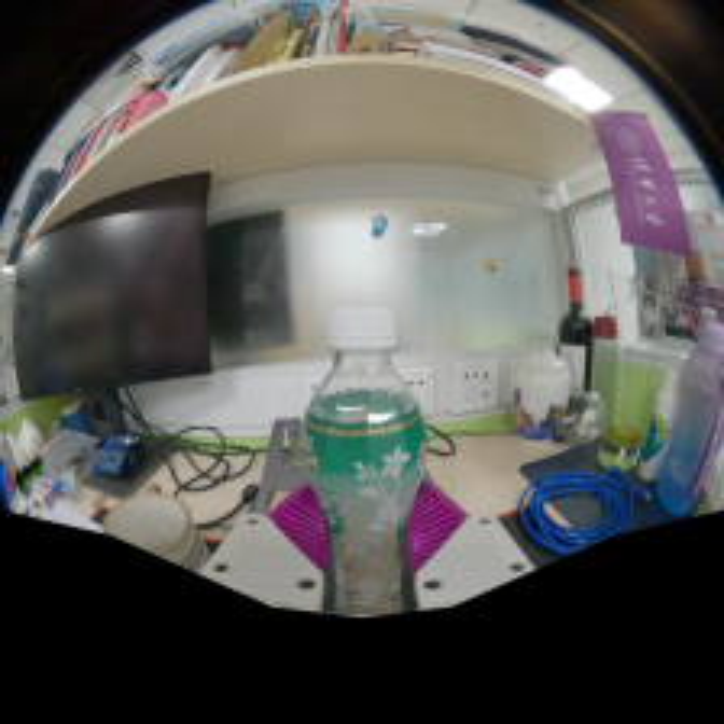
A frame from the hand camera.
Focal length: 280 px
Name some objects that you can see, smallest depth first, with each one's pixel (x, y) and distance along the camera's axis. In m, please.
1. white ceramic teapot: [541, 379]; 0.340 m
2. black cable: [218, 473]; 0.361 m
3. wine bottle: [576, 324]; 0.370 m

